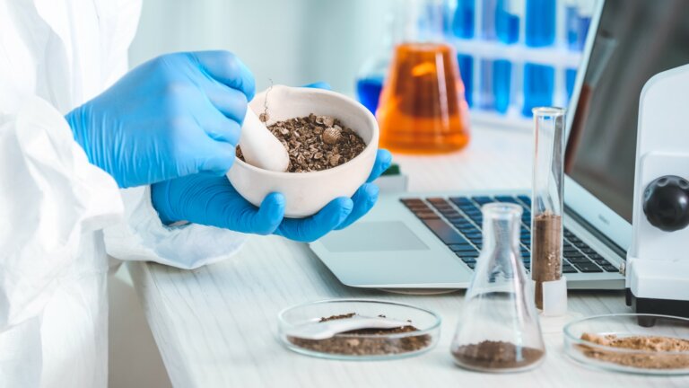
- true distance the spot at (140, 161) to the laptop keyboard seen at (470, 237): 28 centimetres
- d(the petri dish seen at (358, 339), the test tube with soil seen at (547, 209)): 16 centimetres
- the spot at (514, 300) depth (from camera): 91 centimetres
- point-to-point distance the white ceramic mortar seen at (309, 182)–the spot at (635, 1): 39 centimetres
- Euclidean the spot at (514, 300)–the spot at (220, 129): 24 centimetres
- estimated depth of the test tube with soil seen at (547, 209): 98 centimetres
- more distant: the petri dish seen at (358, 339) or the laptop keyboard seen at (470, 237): the laptop keyboard
